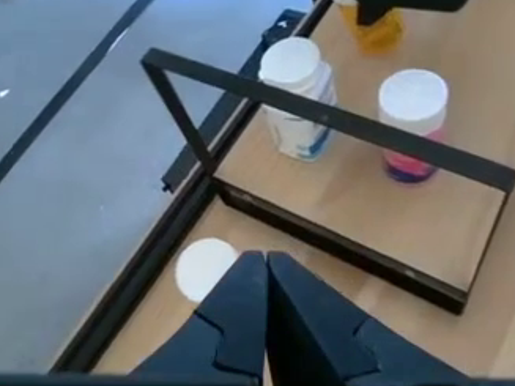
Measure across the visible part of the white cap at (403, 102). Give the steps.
True span ~ 3.7 cm
Edges: (378, 102), (446, 102)
Span in the image = 446 - 378 = 68 px
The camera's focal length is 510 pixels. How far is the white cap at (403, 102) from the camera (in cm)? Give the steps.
Distance from the camera = focal length * true span / span in the image = 510 * 3.7 / 68 = 27.8 cm
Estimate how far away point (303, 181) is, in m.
0.38
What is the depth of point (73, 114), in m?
1.72
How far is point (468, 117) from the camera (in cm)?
36.1
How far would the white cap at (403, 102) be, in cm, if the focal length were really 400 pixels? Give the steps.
Distance from the camera = focal length * true span / span in the image = 400 * 3.7 / 68 = 21.8 cm
